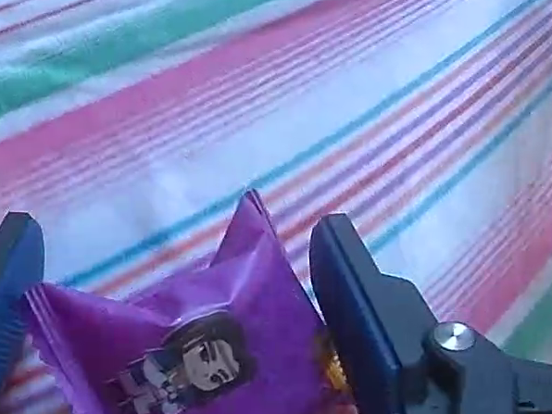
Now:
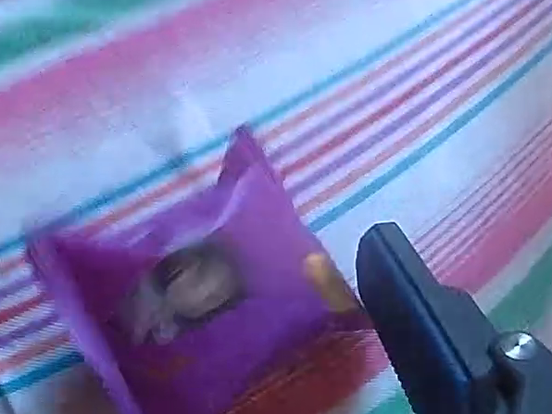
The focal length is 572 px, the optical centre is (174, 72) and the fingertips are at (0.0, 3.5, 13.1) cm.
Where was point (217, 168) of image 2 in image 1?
[204, 243]
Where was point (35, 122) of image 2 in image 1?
[3, 193]
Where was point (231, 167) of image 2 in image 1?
[234, 237]
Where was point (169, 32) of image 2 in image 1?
[144, 96]
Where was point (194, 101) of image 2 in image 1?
[172, 172]
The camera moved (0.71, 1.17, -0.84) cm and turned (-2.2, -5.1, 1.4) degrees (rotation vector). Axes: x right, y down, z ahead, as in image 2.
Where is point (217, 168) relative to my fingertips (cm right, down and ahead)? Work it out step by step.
In image 1: (204, 243)
Lens distortion: too large to triangulate
Estimated depth ≈ 13.8 cm
Right of the camera = (x − centre x) × depth ÷ focal length = (217 − 174) × 13.8 ÷ 572 = 1.0 cm
Down from the camera = (y − centre y) × depth ÷ focal length = (168 − 72) × 13.8 ÷ 572 = 2.3 cm
From the fingertips = (right, down, depth) − fingertips = (1.0, 2.3, 13.8) − (0.0, 3.5, 13.1) = (1.0, -1.2, 0.7) cm
Between the fingers? maybe
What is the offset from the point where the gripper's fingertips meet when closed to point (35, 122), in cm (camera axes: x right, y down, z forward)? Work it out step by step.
In image 1: (3, 193)
Lens distortion: too large to triangulate
Estimated depth ≈ 14.1 cm
Right of the camera = (x − centre x) × depth ÷ focal length = (35 − 174) × 14.1 ÷ 572 = -3.4 cm
Down from the camera = (y − centre y) × depth ÷ focal length = (122 − 72) × 14.1 ÷ 572 = 1.2 cm
From the fingertips = (right, down, depth) − fingertips = (-3.4, 1.2, 14.1) − (0.0, 3.5, 13.1) = (-3.4, -2.3, 1.0) cm
Between the fingers? no
